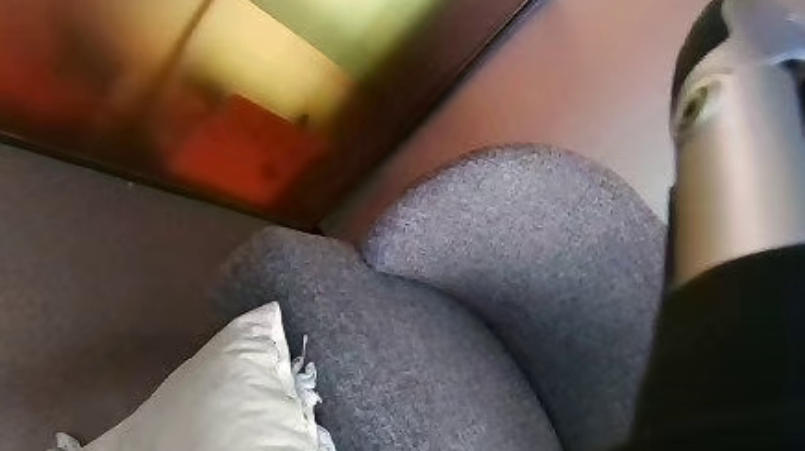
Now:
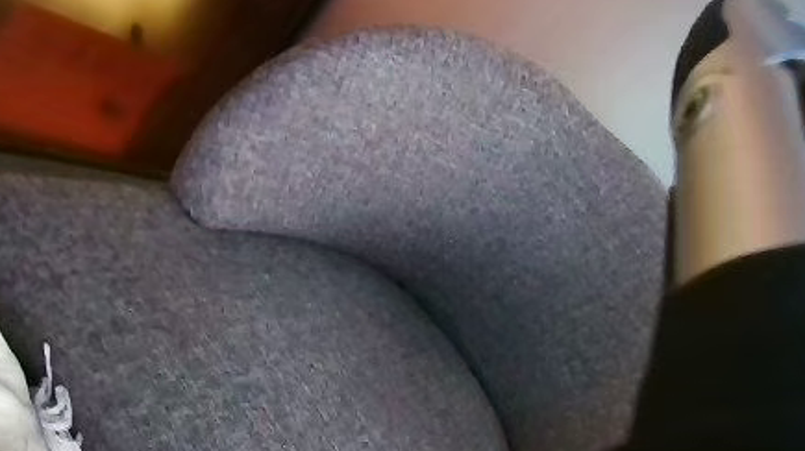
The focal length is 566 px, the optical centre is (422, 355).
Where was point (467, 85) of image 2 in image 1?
[561, 186]
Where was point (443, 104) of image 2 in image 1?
[543, 198]
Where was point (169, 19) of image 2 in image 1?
[328, 113]
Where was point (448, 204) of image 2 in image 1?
[536, 268]
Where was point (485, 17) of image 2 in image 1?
[571, 128]
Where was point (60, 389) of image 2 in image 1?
[310, 364]
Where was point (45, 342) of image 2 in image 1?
[304, 334]
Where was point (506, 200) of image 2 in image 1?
[580, 269]
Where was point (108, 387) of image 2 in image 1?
[340, 365]
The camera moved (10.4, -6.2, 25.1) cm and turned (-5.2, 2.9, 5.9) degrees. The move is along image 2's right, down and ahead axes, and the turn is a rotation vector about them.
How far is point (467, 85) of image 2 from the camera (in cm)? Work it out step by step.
In image 1: (561, 186)
Lens distortion: small
Without the rotation = (561, 186) rotated by (5.2, -2.9, -5.9) degrees = (514, 118)
Shift in x = 514 - 467 = 47 px
Pixels from centre = 514 - 422 = 92 px
Depth = (focal length × move right - pixels from centre × move ahead) / shift = (566 × 10.4 - 92 × 25.1) / 47 = (5886.4 - 2309.2) / 47 = 3577.2 / 47 = 76.1 cm
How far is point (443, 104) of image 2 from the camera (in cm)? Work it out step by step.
In image 1: (543, 198)
Lens distortion: small
Without the rotation = (543, 198) rotated by (5.2, -2.9, -5.9) degrees = (497, 132)
Shift in x = 497 - 443 = 54 px
Pixels from centre = 497 - 422 = 75 px
Depth = (focal length × move right - pixels from centre × move ahead) / shift = (566 × 10.4 - 75 × 25.1) / 54 = (5886.4 - 1882.5) / 54 = 4003.9 / 54 = 74.1 cm
